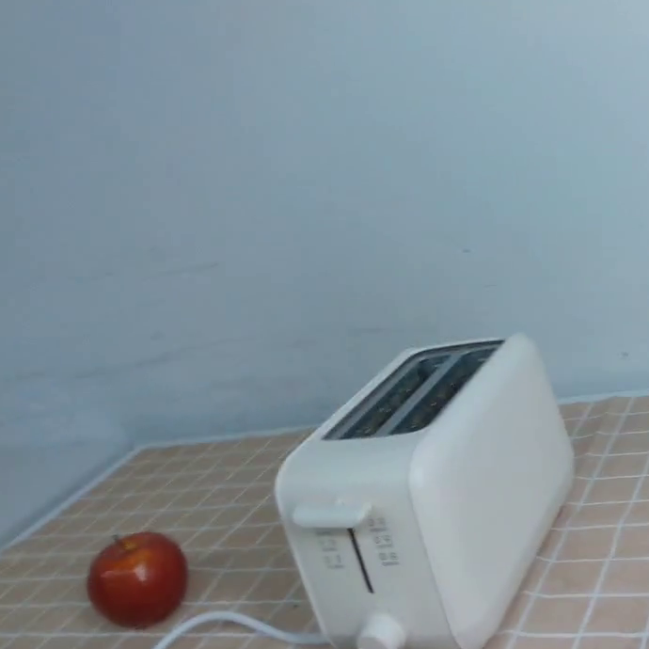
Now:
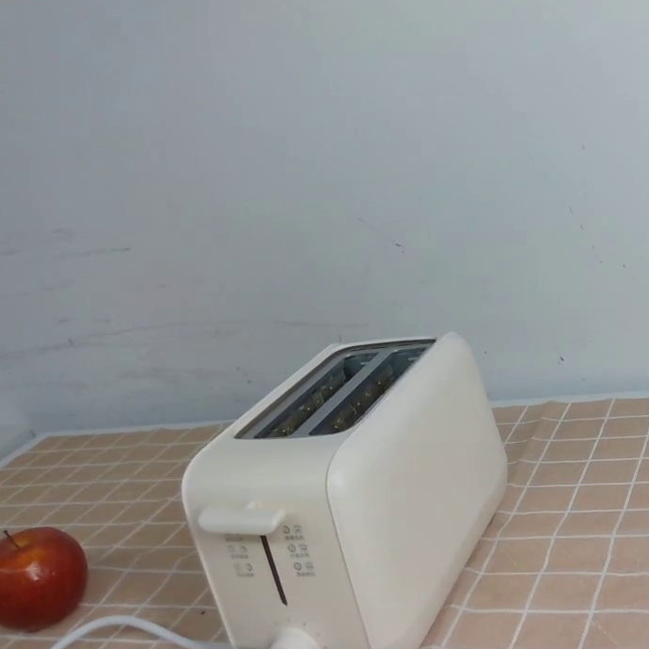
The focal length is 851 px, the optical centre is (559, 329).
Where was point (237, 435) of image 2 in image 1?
[324, 436]
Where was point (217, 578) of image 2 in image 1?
[311, 570]
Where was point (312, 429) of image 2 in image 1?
[392, 429]
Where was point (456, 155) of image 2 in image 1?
[512, 164]
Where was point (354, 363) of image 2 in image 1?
[428, 366]
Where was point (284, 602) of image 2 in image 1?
[371, 591]
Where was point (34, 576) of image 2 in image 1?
[141, 576]
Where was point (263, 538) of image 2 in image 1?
[351, 531]
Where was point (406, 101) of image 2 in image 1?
[463, 115]
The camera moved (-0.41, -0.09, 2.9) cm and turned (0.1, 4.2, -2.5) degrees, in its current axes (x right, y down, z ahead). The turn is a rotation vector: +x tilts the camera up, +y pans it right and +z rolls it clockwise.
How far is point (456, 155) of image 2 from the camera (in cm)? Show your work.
Same point in image 1: (512, 164)
Lens distortion: small
Corrected for the turn = (512, 164) rotated by (-0.1, -4.2, 2.5) degrees = (456, 161)
Parallax in y = 161 - 155 = 6 px, too small to triangulate
Estimated depth: about 80.6 cm
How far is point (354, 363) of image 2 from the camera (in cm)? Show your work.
Same point in image 1: (428, 366)
Lens distortion: small
Corrected for the turn = (428, 366) rotated by (-0.1, -4.2, 2.5) degrees = (362, 361)
Parallax in x = 362 - 354 = 8 px, too small to triangulate
Estimated depth: about 63.6 cm
